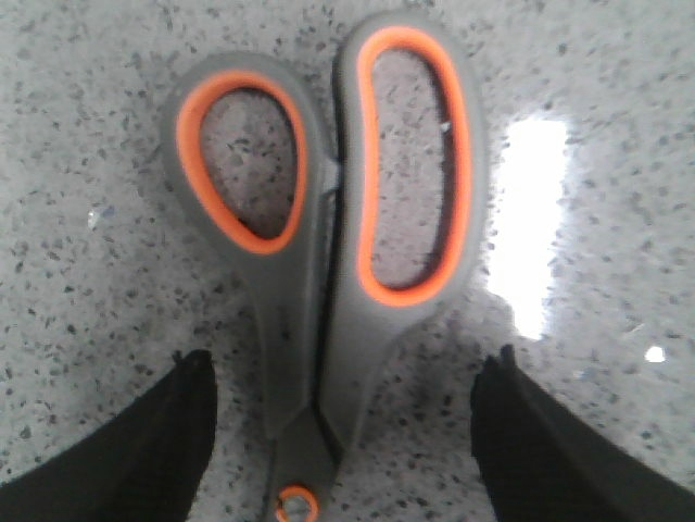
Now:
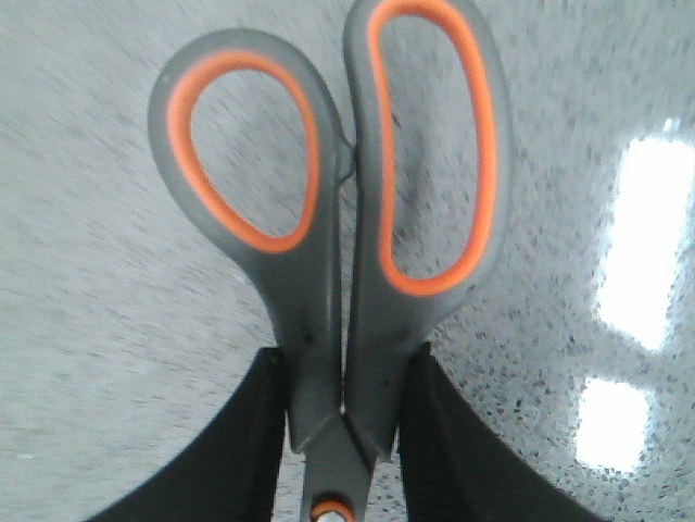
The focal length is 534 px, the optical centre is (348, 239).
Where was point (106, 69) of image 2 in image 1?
out of view
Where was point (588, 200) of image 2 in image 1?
[530, 67]
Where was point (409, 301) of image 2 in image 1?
moved
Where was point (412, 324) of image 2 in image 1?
moved
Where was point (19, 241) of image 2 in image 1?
out of view
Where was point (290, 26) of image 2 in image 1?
out of view
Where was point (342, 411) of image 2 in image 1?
moved
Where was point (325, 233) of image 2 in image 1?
moved
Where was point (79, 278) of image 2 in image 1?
out of view
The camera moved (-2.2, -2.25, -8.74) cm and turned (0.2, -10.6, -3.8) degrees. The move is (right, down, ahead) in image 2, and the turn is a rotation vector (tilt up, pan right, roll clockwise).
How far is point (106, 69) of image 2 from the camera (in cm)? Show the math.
Same point in image 1: out of view, so can't triangulate
Depth ≈ 25.9 cm
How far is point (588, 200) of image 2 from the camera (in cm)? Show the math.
Same point in image 1: (530, 67)
Lens distortion: small
Without the rotation = (530, 67) rotated by (-0.2, 10.6, 3.8) degrees = (661, 71)
Disparity in y = 71 - 200 = -129 px
Pixels from centre = 71 - 239 = -168 px
Depth = (focal length * move down - pixels from centre * move ahead) / disparity = (534 * (-2.25) - (-168) * (-8.74)) / (-129) = (-1201.5 - 1468.32) / (-129) = -2669.82 / (-129) = 20.7 cm
